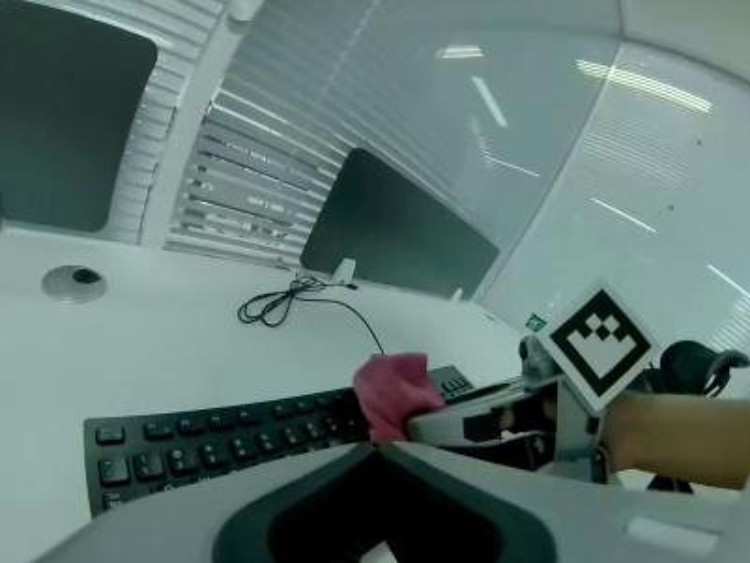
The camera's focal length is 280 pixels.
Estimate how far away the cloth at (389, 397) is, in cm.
24.6
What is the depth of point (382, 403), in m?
0.235
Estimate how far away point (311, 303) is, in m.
0.439
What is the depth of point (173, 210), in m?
0.340
